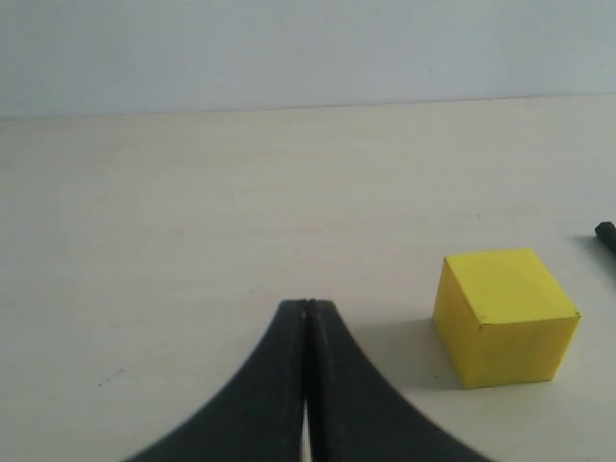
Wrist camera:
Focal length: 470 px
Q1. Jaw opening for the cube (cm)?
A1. 9.3 cm

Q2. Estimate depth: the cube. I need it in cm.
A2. 26.5 cm

